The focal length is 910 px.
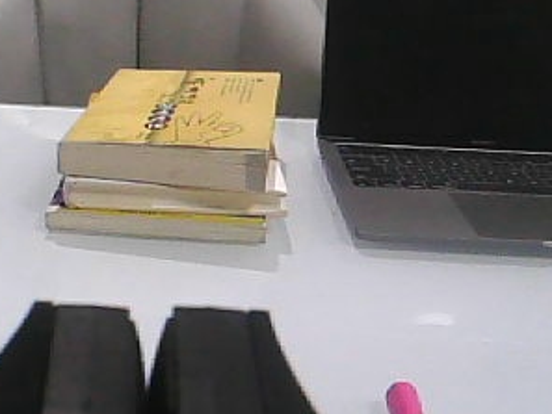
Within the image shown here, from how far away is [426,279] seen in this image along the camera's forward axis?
1.996 feet

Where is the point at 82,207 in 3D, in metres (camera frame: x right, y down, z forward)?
(-0.133, 0.000, 0.622)

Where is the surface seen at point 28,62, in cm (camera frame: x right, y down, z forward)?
(-30.6, -18.0, 109.8)

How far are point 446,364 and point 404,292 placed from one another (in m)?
0.082

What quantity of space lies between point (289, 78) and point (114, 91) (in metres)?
0.403

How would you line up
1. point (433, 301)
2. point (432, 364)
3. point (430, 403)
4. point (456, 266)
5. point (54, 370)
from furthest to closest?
point (456, 266), point (433, 301), point (432, 364), point (430, 403), point (54, 370)

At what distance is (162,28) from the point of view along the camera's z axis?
1.161 metres

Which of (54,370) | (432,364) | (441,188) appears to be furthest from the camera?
(441,188)

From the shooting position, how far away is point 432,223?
0.672 m

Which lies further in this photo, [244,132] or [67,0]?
[67,0]

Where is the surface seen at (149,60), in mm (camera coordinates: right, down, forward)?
(-164, -192, 1172)

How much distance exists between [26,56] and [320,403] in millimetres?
763

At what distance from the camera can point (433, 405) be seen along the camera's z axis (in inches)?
18.79

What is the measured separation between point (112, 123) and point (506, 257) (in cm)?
29.0

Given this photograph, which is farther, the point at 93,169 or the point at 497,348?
the point at 93,169

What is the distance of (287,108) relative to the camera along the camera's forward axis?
1110 mm

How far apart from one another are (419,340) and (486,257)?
13.7 cm

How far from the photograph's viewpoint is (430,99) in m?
0.835

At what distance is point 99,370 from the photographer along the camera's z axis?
0.099 meters

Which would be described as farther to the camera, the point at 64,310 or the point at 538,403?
the point at 538,403

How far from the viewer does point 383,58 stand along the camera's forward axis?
82.3 cm

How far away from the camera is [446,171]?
2.553 feet

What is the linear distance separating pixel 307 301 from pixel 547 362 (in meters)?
0.134
